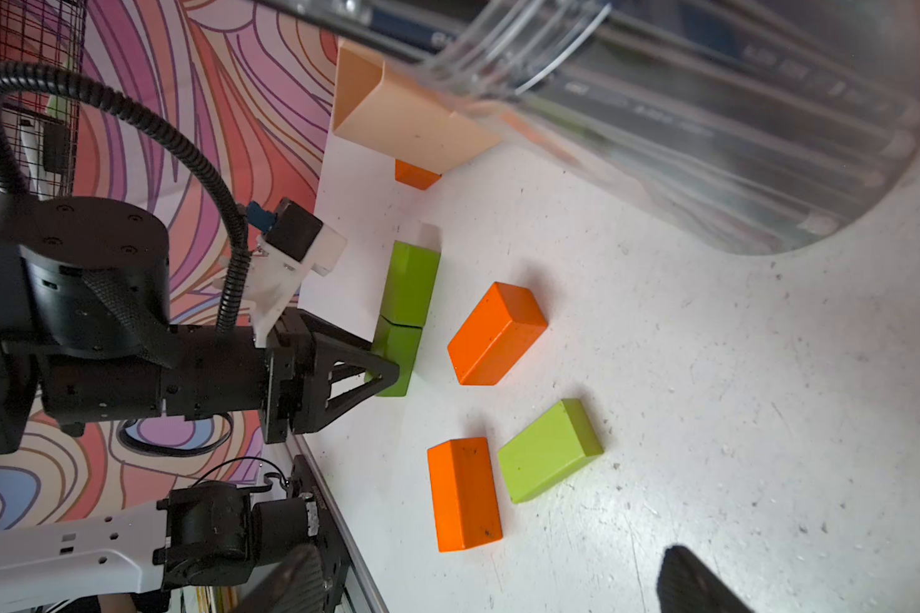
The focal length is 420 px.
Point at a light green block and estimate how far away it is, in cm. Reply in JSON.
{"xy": [558, 443], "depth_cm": 21.7}
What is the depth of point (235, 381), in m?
0.28
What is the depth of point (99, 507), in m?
0.63
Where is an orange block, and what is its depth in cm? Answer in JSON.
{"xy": [504, 326], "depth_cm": 23.6}
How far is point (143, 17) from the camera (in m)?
0.52
